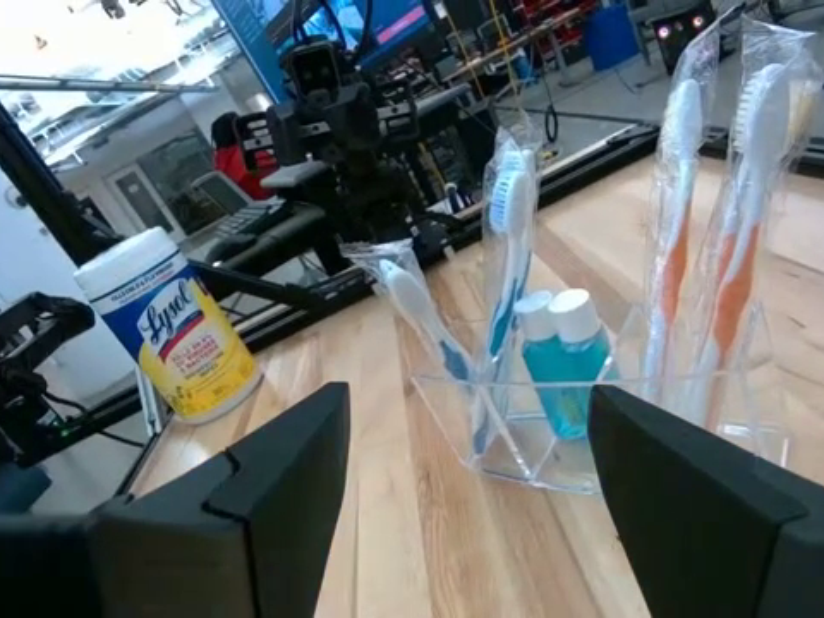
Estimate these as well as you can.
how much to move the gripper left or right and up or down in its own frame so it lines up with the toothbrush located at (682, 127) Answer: right 108mm / up 45mm
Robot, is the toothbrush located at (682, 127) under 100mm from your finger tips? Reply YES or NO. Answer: NO
